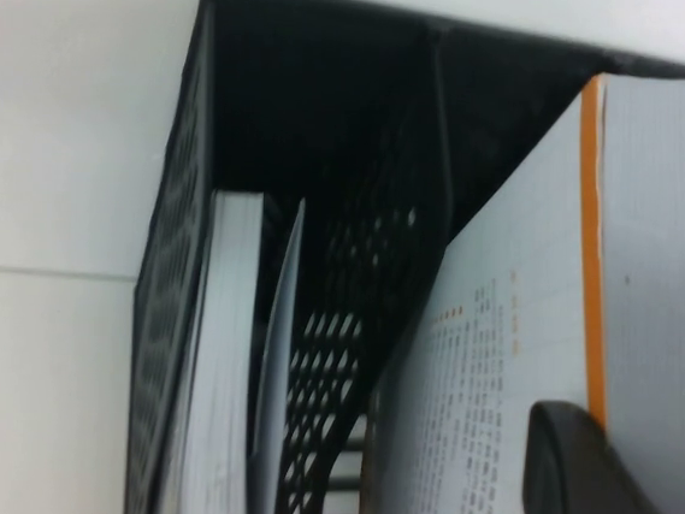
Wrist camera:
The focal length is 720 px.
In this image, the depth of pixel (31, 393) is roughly 45.7 centimeters.
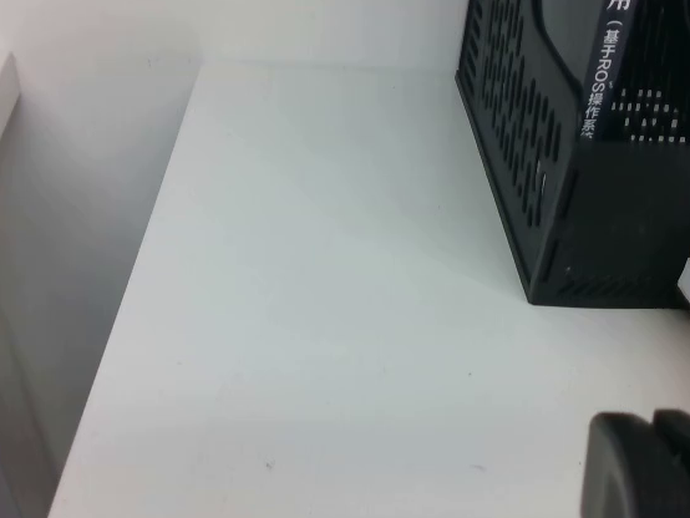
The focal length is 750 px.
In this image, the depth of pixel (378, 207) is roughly 44.7 centimeters.
